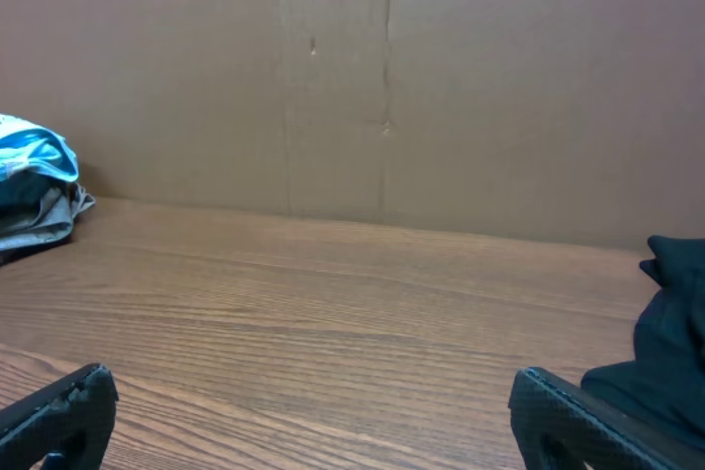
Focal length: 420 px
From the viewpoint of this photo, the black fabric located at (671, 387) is three hundred twenty-one millimetres away.
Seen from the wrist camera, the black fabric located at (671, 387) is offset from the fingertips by two hundred seventy-four millimetres right.
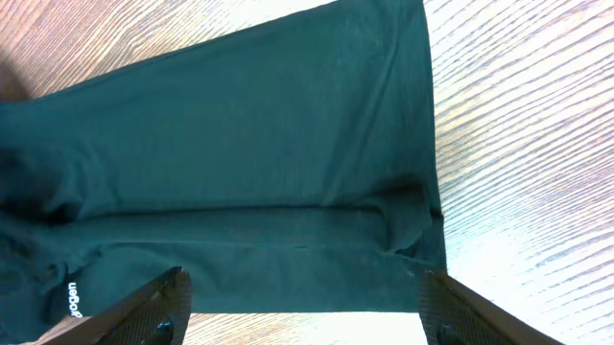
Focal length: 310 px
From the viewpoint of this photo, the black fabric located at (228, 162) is three hundred sixteen millimetres away.
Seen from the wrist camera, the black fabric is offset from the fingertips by seventy-eight millimetres left.
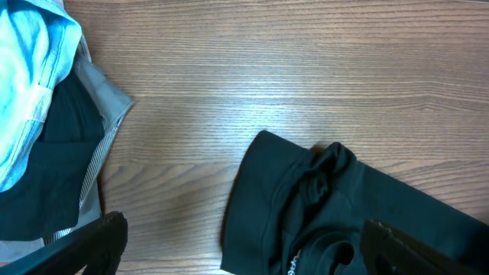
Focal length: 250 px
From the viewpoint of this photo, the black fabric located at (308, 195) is three hundred twenty-five millimetres away.
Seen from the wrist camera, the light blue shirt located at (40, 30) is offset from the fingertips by one hundred sixty-seven millimetres left.
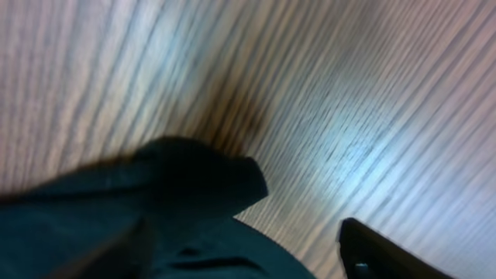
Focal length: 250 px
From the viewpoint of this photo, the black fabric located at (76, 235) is one hundred forty-nine millimetres away.
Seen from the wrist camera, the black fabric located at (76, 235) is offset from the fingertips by one hundred two millimetres left.
